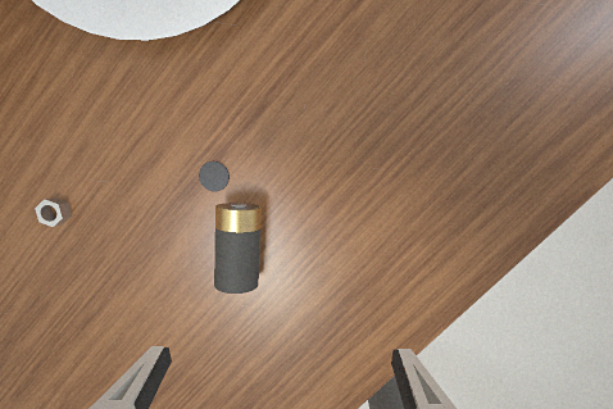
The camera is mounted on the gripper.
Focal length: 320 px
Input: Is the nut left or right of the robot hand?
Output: It's left for the nut.
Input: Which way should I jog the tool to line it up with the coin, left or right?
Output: My answer: left.
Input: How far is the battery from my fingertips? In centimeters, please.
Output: 11.9 centimeters in a straight line.
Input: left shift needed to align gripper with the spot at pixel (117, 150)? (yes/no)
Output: Yes.
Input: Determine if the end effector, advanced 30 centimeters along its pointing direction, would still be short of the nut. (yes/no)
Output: No.
